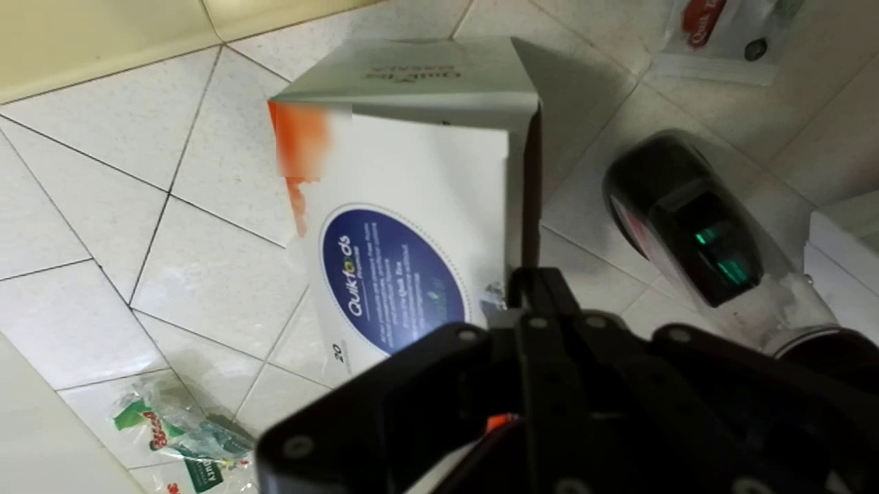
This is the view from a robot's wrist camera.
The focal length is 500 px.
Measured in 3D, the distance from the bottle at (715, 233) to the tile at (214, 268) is 32.1 cm.
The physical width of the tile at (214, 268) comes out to 10.5 cm.
